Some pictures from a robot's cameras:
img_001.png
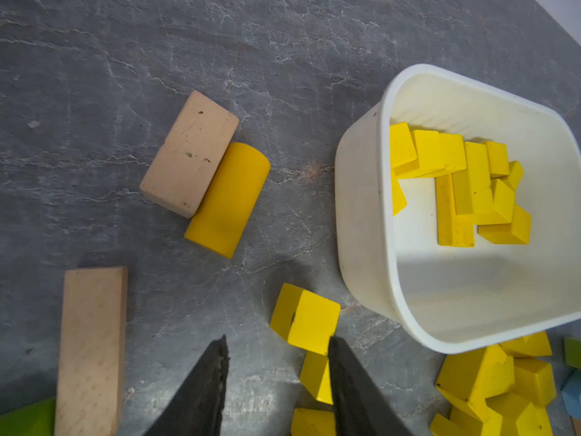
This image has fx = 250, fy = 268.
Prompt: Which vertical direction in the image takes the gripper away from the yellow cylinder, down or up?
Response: Down

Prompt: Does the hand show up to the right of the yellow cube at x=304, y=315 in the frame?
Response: No

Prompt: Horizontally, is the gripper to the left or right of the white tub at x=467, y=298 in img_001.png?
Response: Left

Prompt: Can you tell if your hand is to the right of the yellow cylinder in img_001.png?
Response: Yes

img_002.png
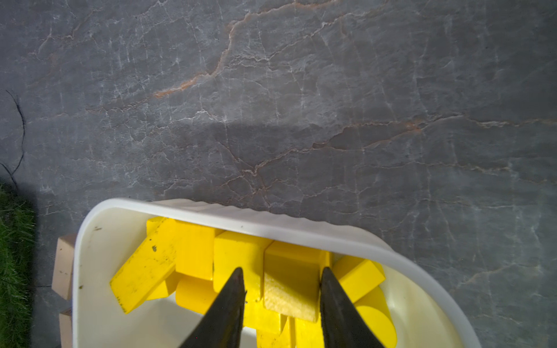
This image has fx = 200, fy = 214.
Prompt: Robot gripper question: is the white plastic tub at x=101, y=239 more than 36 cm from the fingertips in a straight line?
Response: No

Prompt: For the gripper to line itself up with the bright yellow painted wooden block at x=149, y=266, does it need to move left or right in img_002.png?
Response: Left

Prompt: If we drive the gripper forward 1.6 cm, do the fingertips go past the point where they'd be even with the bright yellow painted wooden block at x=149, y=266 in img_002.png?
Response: No

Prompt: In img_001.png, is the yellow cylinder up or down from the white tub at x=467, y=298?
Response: Up

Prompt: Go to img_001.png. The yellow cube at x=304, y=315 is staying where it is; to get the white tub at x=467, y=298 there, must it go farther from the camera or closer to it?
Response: Closer

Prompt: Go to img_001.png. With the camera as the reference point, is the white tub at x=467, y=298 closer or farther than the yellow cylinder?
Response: Farther

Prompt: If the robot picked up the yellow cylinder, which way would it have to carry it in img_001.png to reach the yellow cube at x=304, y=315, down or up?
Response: Down

